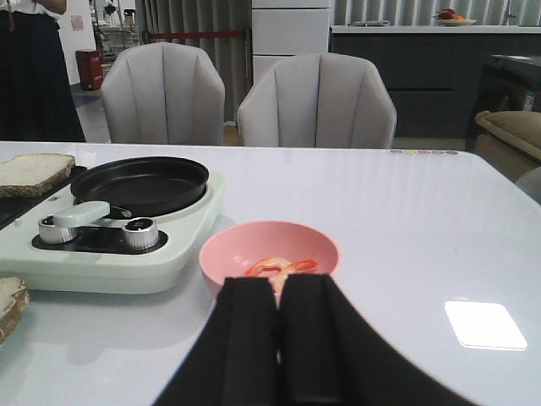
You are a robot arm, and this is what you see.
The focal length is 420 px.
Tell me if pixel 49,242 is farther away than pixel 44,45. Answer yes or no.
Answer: No.
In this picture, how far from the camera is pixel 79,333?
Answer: 1.2 feet.
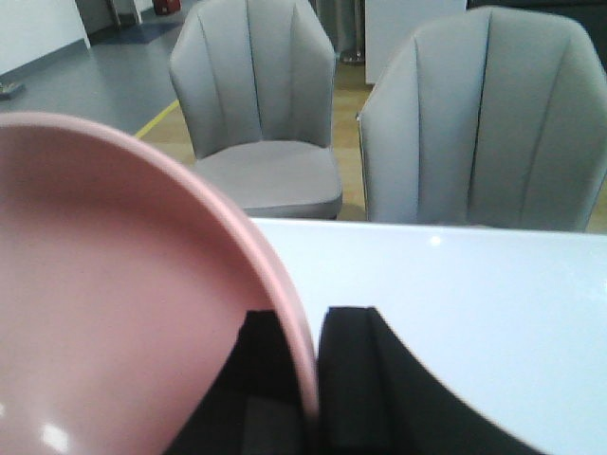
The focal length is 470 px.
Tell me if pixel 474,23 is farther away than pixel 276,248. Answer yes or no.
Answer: Yes.
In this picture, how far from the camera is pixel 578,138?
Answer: 2.9 feet.
